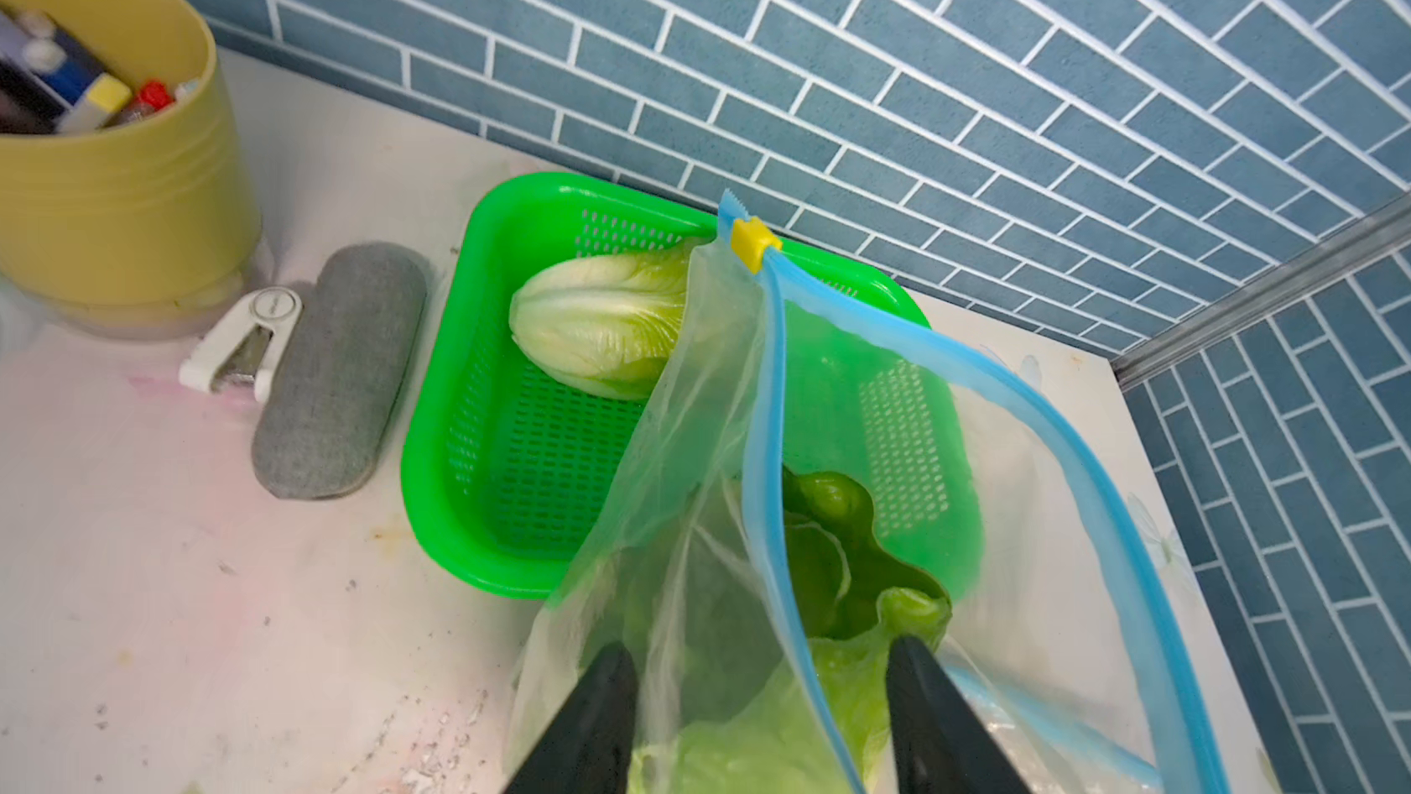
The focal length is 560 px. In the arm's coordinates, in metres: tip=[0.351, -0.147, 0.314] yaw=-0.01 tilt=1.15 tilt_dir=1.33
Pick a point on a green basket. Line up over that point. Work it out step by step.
Green basket: at (433, 439)
Where the gripper would land: (507, 730)
Offset right in the picture ≈ -0.075 m
Offset up in the picture ≈ 0.108 m
Picture right, in the arm's axes = (cos(yaw), sin(yaw)) = (cos(-0.01), sin(-0.01)) = (1.000, -0.010)
Picture up, in the arm's axes = (-sin(yaw), cos(yaw)) = (0.010, 1.000)
Move = offset right × picture right + offset up × picture up = -0.075 × (1.000, -0.010) + 0.108 × (0.010, 1.000) = (-0.074, 0.109) m
Goal = tip + move = (0.351, -0.147) + (-0.074, 0.109) = (0.277, -0.038) m
Distance to move = √((-0.074)² + 0.109²) = 0.132 m
Lined up already (within 0.02 m)? 0.132 ≥ 0.02, so no
